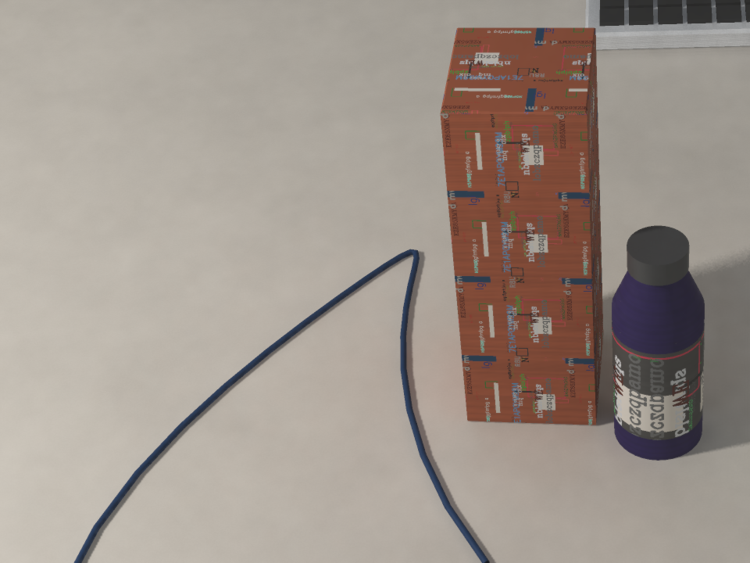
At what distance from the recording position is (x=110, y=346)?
1.129 metres

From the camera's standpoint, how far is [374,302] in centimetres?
113.7

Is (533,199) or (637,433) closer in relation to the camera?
(533,199)

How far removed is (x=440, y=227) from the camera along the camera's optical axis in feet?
3.880

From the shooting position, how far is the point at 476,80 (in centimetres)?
94.1

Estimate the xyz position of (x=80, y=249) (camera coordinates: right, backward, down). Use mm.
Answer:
(-178, -1198, -19)

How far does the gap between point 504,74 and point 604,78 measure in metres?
0.352

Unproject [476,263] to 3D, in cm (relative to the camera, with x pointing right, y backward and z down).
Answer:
(5.1, -98.2, -0.9)

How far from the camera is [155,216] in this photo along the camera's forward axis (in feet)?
3.990

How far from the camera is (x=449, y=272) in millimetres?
1150

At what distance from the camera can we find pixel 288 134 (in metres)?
1.268

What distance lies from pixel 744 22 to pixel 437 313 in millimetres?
324

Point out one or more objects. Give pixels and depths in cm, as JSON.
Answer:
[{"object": "box", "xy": [526, 221], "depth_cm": 96.0}]

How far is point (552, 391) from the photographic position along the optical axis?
40.64 inches

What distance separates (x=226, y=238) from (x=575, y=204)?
0.307 meters

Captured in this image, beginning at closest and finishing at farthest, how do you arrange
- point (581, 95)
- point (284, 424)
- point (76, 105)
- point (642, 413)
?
1. point (581, 95)
2. point (642, 413)
3. point (284, 424)
4. point (76, 105)

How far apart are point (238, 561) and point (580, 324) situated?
0.209m

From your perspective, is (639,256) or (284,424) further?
(284,424)
